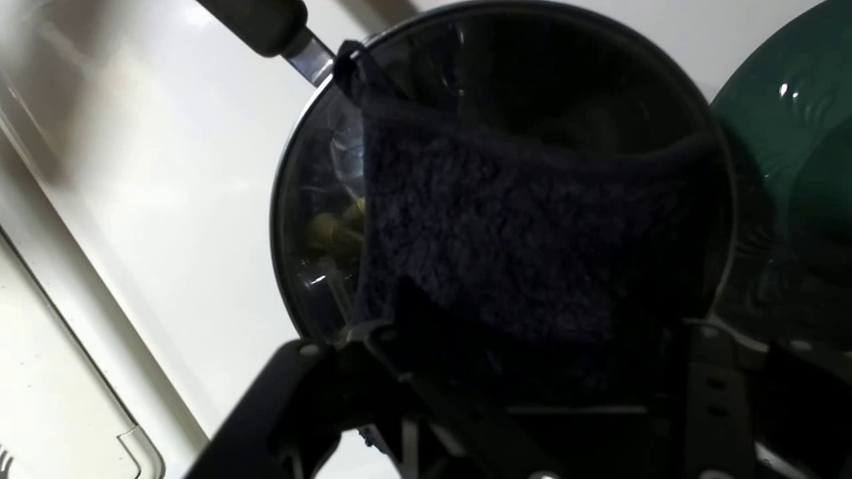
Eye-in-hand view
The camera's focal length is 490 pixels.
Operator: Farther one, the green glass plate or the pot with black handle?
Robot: The green glass plate
